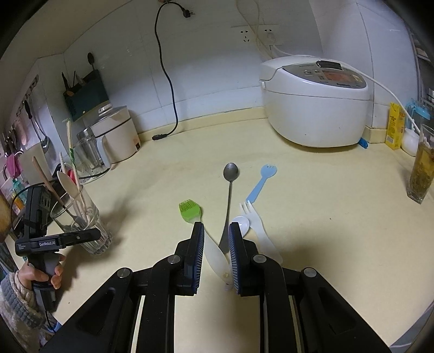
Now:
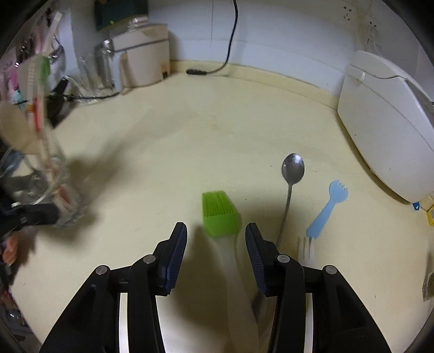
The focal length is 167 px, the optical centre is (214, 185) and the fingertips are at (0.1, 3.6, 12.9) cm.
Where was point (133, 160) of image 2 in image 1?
[136, 204]
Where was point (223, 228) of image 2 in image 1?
[193, 214]
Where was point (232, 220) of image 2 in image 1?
[197, 209]
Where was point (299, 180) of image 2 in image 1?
[237, 176]
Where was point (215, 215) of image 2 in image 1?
[186, 210]
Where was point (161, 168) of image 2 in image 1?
[154, 202]
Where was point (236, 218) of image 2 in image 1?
[199, 208]
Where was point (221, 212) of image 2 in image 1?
[189, 207]
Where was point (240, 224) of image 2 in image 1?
[202, 211]
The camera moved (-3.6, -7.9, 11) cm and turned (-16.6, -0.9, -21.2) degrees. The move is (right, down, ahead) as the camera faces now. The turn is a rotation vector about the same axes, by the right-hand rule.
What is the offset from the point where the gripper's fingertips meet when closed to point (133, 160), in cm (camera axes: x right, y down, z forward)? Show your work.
In image 1: (136, 204)
Lens distortion: small
With the camera's turn undone = (136, 204) rotated by (16.6, 0.9, 21.2) degrees = (144, 126)
Shift in y = 126 - 160 = -34 px
Pixels from centre = 126 - 185 = -59 px
Depth = (focal length · move down - pixels from centre · move ahead) / shift = (167 · (-7.9) - (-59) · 11) / (-34) = (-1319.3 - (-649)) / (-34) = -670.3 / (-34) = 19.7 cm
Right of the camera ≈ -10.5 cm
Down from the camera ≈ -3.2 cm
From the fingertips = (right, down, depth) - fingertips = (-10.5, -3.2, 19.7) - (0.1, 3.6, 12.9) = (-10.6, -6.8, 6.8) cm
If I closed now, would that point be between the fingertips? no
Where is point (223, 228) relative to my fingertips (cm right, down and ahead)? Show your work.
In image 1: (193, 214)
Lens distortion: small
With the camera's turn undone = (193, 214) rotated by (16.6, 0.9, 21.2) degrees = (196, 157)
Shift in y = 157 - 228 = -71 px
Pixels from centre = 157 - 185 = -28 px
Depth = (focal length · move down - pixels from centre · move ahead) / shift = (167 · (-7.9) - (-28) · 11) / (-71) = (-1319.3 - (-308)) / (-71) = -1011.3 / (-71) = 14.2 cm
Right of the camera = (x - centre x) · depth / focal length = (223 - 214) · 14.2 / 167 = 0.8 cm
Down from the camera = (y - centre y) · depth / focal length = (228 - 185) · 14.2 / 167 = 3.7 cm
From the fingertips = (right, down, depth) - fingertips = (0.8, 3.7, 14.2) - (0.1, 3.6, 12.9) = (0.7, 0.1, 1.3) cm
If I closed now, would that point be between the fingertips? maybe
